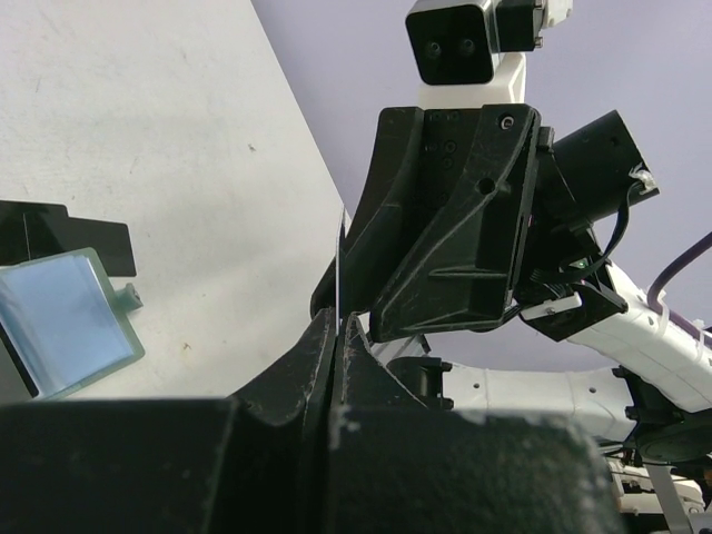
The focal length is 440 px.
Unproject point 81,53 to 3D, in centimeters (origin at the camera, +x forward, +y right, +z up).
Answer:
(43.9, -27.7, 22.2)

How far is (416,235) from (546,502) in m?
0.197

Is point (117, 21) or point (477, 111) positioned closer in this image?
point (477, 111)

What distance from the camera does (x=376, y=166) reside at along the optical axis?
215 millimetres

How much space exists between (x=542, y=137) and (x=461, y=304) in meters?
0.088

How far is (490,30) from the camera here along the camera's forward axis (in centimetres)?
20.1

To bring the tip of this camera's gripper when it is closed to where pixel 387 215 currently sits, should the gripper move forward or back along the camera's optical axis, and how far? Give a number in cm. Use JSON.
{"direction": "forward", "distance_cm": 5.2}

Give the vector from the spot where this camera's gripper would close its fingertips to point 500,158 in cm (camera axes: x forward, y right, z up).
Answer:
(3.9, 6.8, 6.6)

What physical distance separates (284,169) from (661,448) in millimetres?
581

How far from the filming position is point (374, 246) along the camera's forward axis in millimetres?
196

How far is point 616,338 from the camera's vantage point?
13.47 inches

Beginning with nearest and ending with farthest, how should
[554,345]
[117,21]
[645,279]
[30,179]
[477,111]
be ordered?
[477,111] < [30,179] < [117,21] < [645,279] < [554,345]

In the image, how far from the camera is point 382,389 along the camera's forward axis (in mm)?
83

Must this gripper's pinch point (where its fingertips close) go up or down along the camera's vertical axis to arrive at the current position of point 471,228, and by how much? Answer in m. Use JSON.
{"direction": "up", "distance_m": 0.036}

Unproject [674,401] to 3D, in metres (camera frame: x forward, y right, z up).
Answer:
(0.398, 0.296, -0.119)

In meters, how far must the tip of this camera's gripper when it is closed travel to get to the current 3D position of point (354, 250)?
0.046

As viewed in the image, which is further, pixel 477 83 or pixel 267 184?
pixel 267 184

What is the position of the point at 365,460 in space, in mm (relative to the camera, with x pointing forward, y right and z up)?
(31, 1, -13)

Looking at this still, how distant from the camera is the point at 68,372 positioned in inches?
12.53

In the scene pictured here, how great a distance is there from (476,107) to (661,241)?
557mm

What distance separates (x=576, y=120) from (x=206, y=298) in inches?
22.17

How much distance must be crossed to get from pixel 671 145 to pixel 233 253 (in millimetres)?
596

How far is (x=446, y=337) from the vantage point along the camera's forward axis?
817mm

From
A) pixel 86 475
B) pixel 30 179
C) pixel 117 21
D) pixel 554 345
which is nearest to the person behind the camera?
pixel 86 475

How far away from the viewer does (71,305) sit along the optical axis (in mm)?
337

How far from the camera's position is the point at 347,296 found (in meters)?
0.185

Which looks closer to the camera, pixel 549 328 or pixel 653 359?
pixel 549 328
